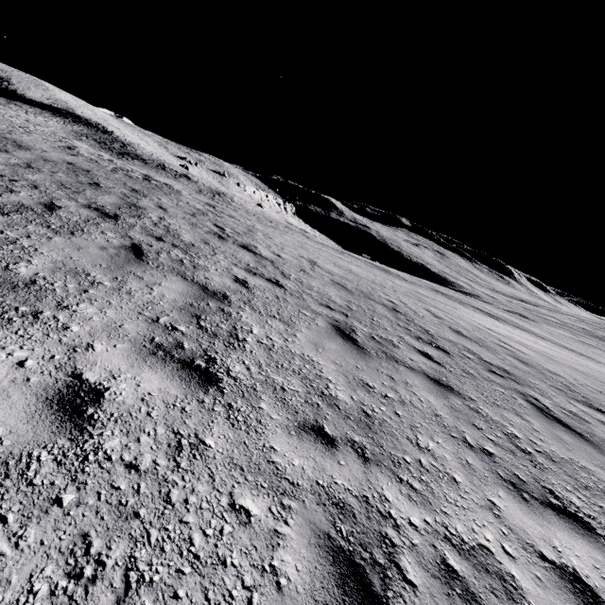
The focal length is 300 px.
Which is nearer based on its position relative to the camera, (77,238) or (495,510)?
(495,510)

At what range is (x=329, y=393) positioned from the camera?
3.62 metres

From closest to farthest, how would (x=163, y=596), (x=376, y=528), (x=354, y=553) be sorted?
(x=163, y=596), (x=354, y=553), (x=376, y=528)

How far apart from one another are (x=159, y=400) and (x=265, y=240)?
32.6 ft

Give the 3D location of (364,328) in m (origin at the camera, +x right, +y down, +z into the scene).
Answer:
(1.30, 0.55, 6.37)

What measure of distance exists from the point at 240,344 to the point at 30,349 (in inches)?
79.5

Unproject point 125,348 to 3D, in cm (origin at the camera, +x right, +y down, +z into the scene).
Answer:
(-177, 46, 302)

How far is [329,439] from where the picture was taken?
289cm

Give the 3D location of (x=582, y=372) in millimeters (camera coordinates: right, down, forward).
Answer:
(10713, 2692, 11562)

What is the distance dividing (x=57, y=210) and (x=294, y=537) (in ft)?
23.6

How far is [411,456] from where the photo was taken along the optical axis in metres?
3.11

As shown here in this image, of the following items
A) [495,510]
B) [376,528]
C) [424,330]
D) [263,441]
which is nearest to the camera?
[376,528]

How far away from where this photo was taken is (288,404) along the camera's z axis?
124 inches

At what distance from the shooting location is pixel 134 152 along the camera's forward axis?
7156cm

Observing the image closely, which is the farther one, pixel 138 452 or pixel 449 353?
pixel 449 353

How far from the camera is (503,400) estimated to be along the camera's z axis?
217 inches

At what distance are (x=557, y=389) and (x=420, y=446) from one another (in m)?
6.55

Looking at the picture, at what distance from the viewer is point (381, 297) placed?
10.2 m

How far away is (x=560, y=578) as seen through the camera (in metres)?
2.37

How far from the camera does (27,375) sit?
7.51 ft

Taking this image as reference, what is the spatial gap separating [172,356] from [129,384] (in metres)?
0.60

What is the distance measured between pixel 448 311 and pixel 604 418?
778 centimetres

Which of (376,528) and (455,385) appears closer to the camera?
(376,528)
